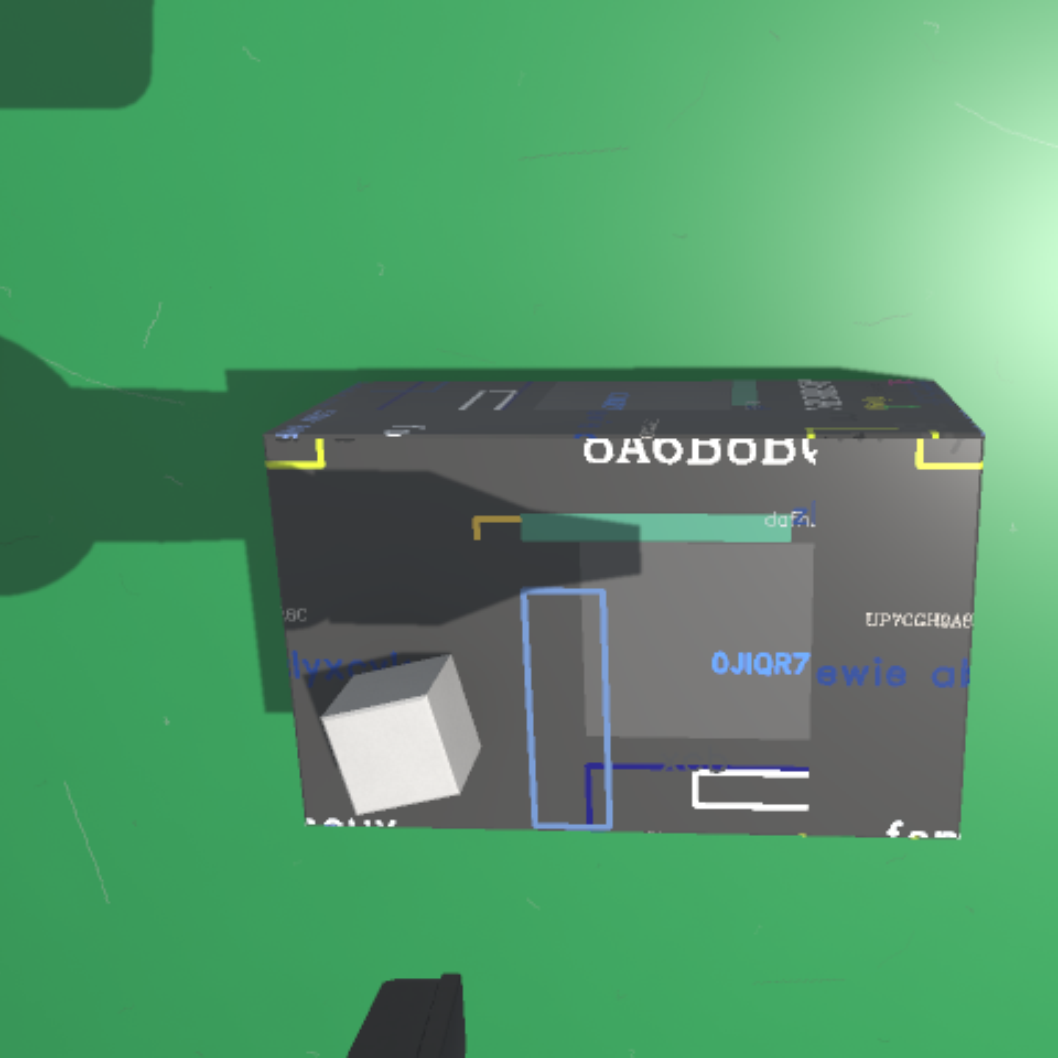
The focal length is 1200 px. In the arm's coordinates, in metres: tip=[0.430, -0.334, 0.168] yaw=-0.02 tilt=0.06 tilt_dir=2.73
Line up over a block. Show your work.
Block: pixel (402, 735)
Where the gripper would land: (760, 563)
Offset right in the picture ≈ -0.070 m
Offset up in the picture ≈ -0.029 m
Picture right, in the arm's axes = (cos(yaw), sin(yaw)) = (cos(-0.02), sin(-0.02)) = (1.000, -0.020)
Picture up, in the arm's axes = (-sin(yaw), cos(yaw)) = (0.020, 1.000)
Move = offset right · picture right + offset up · picture up = -0.070 · (1.000, -0.020) + (-0.029) · (0.020, 1.000) = (-0.071, -0.028) m
Target = tip + move = (0.430, -0.334) + (-0.071, -0.028) = (0.359, -0.362) m
Length of the move = √((-0.071)² + (-0.028)²) = 0.076 m
Lined up before moving (within 0.02 m)? 0.076 ≥ 0.02, so no
